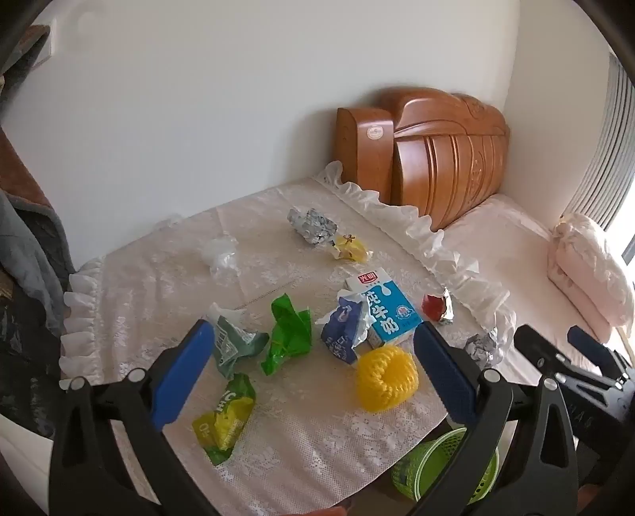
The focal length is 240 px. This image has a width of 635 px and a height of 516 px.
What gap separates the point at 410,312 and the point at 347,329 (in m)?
0.094

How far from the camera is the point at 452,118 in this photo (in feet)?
2.172

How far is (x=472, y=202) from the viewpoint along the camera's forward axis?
1.043 m

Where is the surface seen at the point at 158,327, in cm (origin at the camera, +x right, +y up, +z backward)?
(-23.2, -10.2, -30.2)

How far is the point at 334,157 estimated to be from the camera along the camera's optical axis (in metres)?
0.591

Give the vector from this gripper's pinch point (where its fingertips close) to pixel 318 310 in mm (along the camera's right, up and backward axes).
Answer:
(8, -38, -210)

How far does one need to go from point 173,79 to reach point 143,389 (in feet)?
1.623

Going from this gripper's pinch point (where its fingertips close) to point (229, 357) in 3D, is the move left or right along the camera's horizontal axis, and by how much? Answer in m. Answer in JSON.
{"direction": "left", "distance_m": 0.095}

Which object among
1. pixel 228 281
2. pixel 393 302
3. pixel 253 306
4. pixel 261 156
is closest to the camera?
pixel 393 302

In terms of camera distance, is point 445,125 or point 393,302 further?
point 445,125

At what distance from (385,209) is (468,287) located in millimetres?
227

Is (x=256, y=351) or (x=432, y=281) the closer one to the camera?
(x=256, y=351)

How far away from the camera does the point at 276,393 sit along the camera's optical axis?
257 mm

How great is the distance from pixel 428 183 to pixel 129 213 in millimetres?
816

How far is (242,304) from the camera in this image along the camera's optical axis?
0.342 m

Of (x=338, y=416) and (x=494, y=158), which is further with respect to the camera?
(x=494, y=158)

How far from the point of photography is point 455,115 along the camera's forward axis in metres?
0.665

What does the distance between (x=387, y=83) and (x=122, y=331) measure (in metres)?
0.849

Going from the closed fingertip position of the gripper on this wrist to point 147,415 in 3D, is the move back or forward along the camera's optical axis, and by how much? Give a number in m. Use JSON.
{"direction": "back", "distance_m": 0.083}

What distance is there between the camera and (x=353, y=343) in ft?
0.805

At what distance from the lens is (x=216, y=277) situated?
1.236ft

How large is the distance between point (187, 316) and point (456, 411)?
352 millimetres

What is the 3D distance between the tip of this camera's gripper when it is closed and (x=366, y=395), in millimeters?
145

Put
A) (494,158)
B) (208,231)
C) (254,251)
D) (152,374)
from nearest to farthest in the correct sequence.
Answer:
(152,374), (254,251), (208,231), (494,158)

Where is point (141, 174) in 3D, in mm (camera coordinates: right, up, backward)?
(-345, 168, -380)

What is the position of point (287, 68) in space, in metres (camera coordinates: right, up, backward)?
(-0.057, 0.411, -0.410)

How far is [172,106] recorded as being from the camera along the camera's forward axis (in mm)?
340
